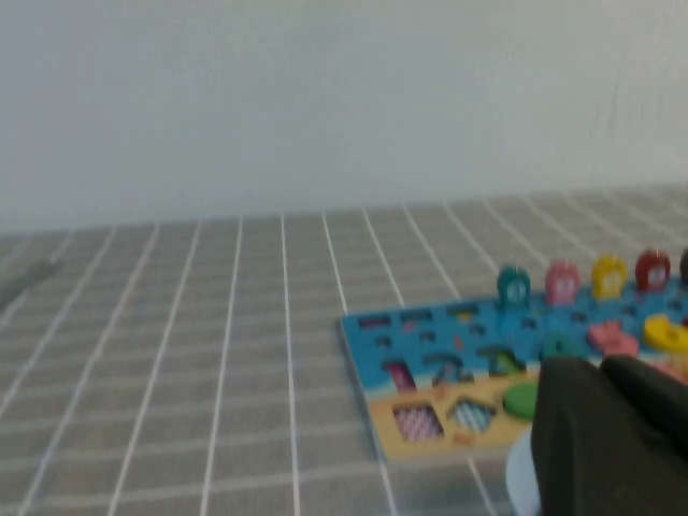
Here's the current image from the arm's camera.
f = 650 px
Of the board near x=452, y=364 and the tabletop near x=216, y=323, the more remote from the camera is the tabletop.
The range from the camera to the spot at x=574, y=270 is 20 inches.
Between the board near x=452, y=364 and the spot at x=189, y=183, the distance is 17 inches.
